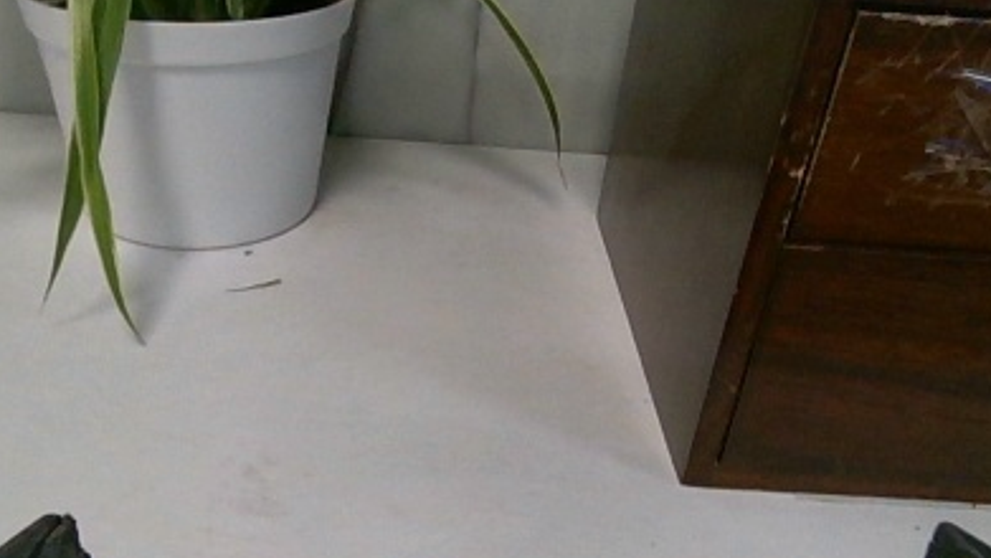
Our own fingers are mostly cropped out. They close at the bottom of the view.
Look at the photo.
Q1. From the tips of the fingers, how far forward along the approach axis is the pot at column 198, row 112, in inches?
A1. approx. 16.5 inches

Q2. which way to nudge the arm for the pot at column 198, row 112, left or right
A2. left

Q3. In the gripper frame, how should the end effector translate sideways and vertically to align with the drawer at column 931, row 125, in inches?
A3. right 6.4 inches / down 1.1 inches

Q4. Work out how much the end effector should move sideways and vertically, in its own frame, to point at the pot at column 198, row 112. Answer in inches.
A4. left 4.3 inches / down 3.0 inches

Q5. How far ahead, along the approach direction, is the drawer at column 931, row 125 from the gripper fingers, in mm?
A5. approx. 240 millimetres

